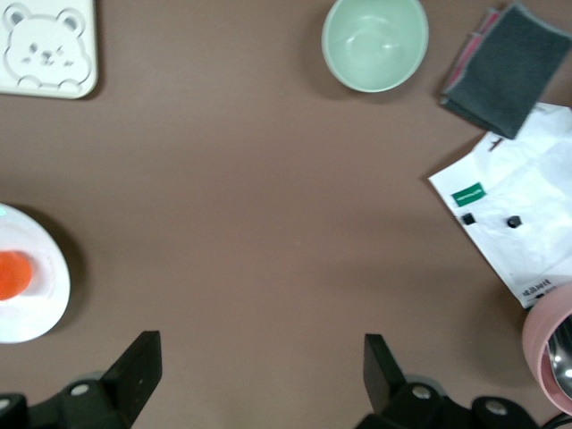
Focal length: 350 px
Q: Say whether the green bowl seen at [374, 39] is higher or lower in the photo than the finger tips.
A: Higher
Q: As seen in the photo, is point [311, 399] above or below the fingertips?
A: Below
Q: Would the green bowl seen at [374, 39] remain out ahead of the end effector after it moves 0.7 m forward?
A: No
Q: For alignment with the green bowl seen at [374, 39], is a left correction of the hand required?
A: No
